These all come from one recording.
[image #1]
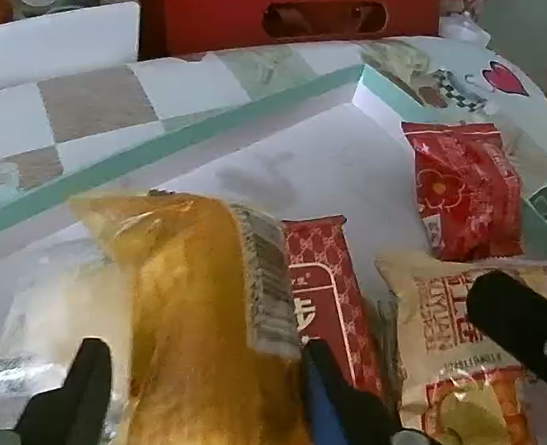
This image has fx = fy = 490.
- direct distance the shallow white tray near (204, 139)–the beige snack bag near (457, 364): 16 cm
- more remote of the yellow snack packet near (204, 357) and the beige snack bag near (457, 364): The beige snack bag
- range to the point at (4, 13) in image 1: 34 cm
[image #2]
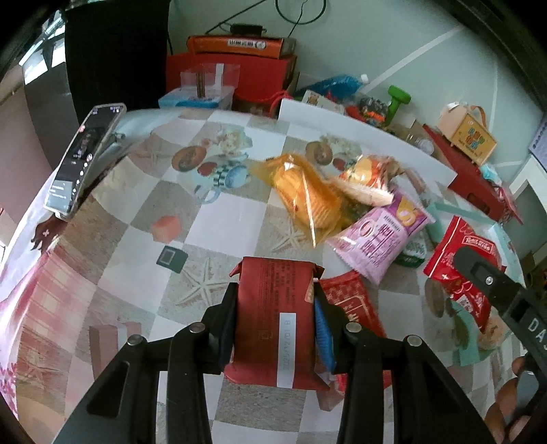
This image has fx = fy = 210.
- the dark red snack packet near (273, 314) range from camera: 10 cm
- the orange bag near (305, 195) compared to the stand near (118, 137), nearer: The orange bag
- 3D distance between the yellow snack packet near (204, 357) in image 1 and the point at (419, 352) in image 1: 9 cm
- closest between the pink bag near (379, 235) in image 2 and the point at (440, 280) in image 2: The point at (440, 280) in image 2
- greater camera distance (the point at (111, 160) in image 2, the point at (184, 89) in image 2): The point at (184, 89) in image 2
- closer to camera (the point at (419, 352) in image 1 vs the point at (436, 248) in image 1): The point at (419, 352) in image 1
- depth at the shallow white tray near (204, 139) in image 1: 25 cm
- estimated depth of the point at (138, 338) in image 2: 6 cm
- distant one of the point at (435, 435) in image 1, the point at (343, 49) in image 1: The point at (343, 49) in image 1
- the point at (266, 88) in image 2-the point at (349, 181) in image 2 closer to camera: The point at (349, 181) in image 2
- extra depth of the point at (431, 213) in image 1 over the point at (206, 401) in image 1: 16 cm
